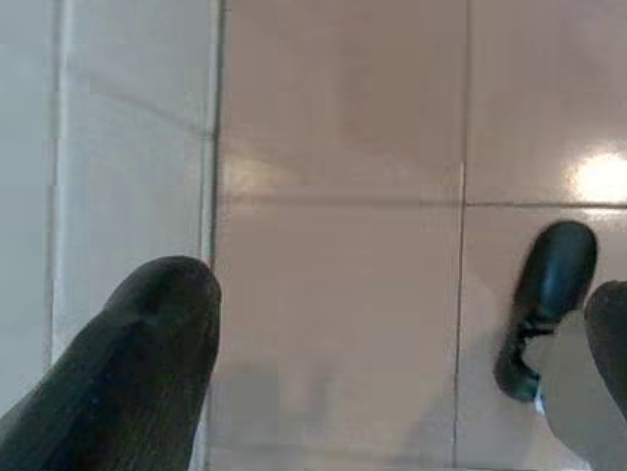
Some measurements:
Q1. Give the depth of the surface at (199, 233) relative to the camera. I need it in centimetres. Answer in JSON.
A1. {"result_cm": 68.8}

Q2. The surface at (36, 222) — depth? I need it in centimetres. Answer in JSON.
A2. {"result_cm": 43.6}

Q3. Quick one: depth of the surface at (0, 12)? I need it in centimetres. Answer in JSON.
A3. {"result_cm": 40.0}

Q4. How far from the camera would you say the surface at (64, 189) is? I need it in centimetres. Answer in JSON.
A4. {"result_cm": 46.2}

Q5. Estimate the true distance between the surface at (199, 233) and the surface at (0, 12). I need it in centimetres. Answer in JSON.
A5. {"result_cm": 32.6}

Q6. Would the surface at (277, 125) be more than 30 cm from the camera in this shot? Answer in JSON.
A6. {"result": true}

Q7. Compare the depth of the surface at (537, 298) and the surface at (41, 342); which is closer to the camera? Answer in JSON.
A7. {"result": "surface at (41, 342)"}

